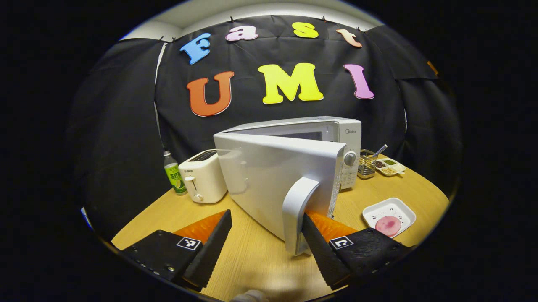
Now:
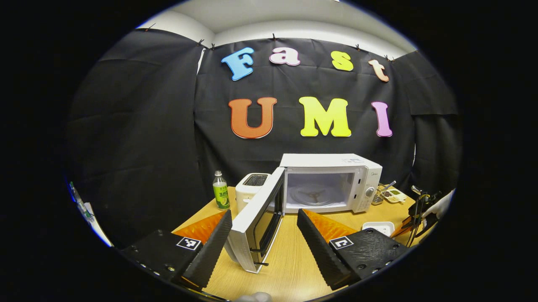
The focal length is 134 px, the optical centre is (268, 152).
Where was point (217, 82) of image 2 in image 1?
[176, 69]
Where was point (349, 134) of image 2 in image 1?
[320, 97]
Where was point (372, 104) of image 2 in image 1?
[345, 66]
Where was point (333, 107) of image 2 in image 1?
[298, 71]
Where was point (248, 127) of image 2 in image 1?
[206, 104]
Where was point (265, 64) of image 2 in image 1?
[222, 43]
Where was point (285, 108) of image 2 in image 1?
[243, 79]
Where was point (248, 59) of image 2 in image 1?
[205, 42]
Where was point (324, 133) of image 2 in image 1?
[291, 98]
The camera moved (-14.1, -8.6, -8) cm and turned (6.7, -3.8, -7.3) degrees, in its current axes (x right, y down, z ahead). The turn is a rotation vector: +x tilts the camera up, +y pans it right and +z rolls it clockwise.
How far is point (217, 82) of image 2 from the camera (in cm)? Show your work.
Match in image 1: (176, 69)
Lens distortion: too large to triangulate
Depth by eye ≈ 74.9 cm
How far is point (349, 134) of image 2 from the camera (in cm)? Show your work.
Match in image 1: (320, 97)
Lens distortion: too large to triangulate
Depth by eye ≈ 73.2 cm
